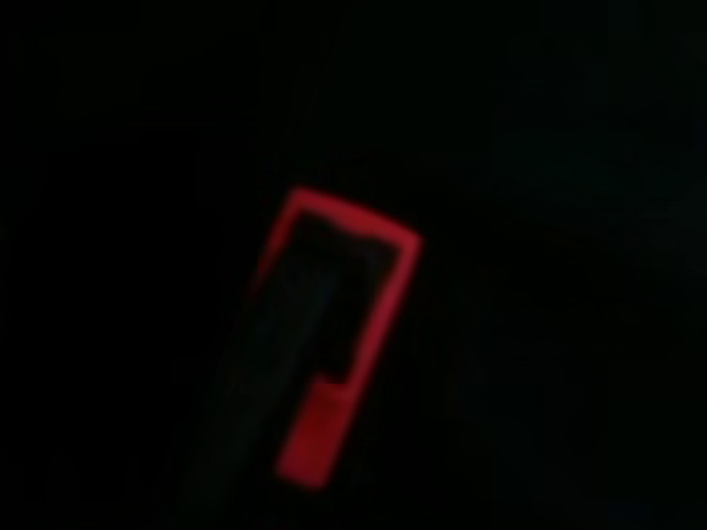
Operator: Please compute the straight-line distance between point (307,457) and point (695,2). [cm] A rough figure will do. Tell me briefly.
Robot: Roughly 12 cm.
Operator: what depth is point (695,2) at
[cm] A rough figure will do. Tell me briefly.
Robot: About 20 cm.
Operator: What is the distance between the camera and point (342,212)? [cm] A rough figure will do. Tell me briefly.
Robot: I'd estimate 21 cm.
